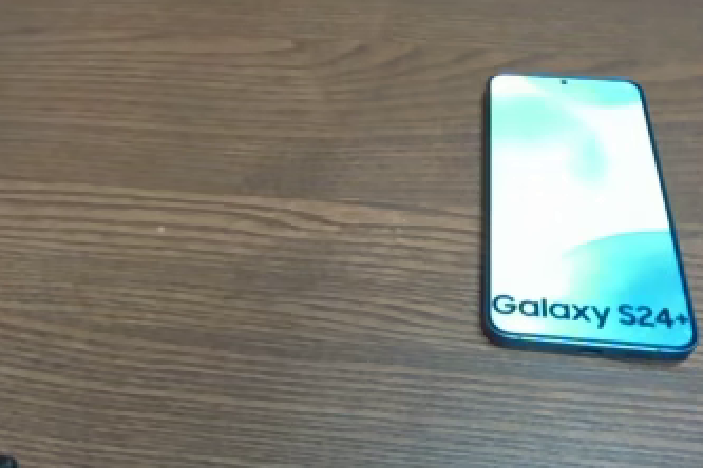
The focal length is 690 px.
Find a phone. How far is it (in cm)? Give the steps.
Location: (585, 283)
Edges: (487, 214), (670, 216)
Size in pixels = sqrt((670 - 487)**2 + (216 - 214)**2) = 183 px
Real size ~ 7.4 cm
Distance from the camera = focal length * real size / size in pixels = 690 * 7.4 / 183 = 27.9 cm
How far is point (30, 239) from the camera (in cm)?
28.5
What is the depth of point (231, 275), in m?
0.27
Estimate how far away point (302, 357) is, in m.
0.25
